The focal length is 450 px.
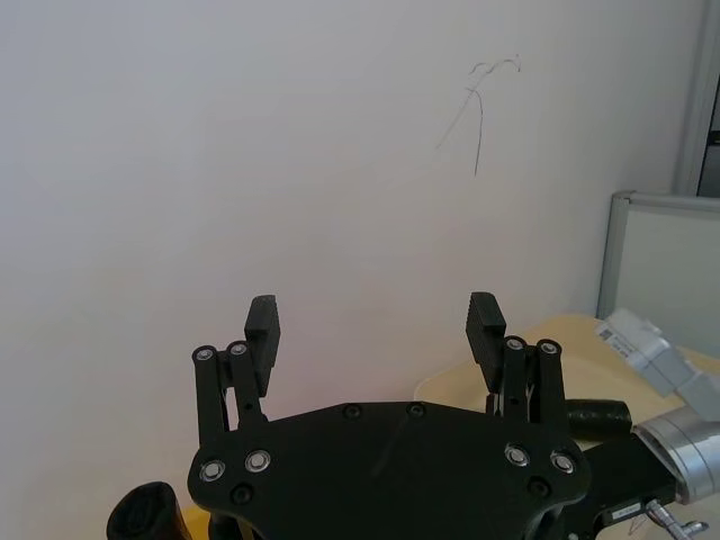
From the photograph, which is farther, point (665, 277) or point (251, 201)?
point (665, 277)

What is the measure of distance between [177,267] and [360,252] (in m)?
0.20

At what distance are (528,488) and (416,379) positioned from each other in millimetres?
537

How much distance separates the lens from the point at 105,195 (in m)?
0.35

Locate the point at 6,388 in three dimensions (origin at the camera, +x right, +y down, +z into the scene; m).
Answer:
(-0.277, 0.089, 0.343)

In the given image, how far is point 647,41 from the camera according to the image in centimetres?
77.3

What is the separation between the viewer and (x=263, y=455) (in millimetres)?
105

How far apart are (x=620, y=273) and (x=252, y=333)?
2.861 feet

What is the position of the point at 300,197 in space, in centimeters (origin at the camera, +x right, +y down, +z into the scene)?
(-6.1, -7.9, 45.4)

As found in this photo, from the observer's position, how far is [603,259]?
2.837 feet

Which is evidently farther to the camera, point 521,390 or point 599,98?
point 599,98

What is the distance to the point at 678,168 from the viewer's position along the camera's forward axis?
95.8 centimetres

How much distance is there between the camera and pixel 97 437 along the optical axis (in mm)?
391

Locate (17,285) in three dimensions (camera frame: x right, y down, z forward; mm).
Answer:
(-259, 8, 331)

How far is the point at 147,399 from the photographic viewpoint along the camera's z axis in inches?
16.13

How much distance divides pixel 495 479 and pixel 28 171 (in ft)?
1.22

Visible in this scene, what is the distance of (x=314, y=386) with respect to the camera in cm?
51.9

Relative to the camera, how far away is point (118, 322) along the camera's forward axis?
37.9cm

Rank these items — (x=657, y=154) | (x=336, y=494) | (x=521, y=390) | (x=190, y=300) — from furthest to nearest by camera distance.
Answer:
(x=657, y=154), (x=190, y=300), (x=521, y=390), (x=336, y=494)

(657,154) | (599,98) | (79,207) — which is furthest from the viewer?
(657,154)

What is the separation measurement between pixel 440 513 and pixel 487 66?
59.4 centimetres

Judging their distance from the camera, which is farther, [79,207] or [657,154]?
[657,154]

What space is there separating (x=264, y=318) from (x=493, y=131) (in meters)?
0.53
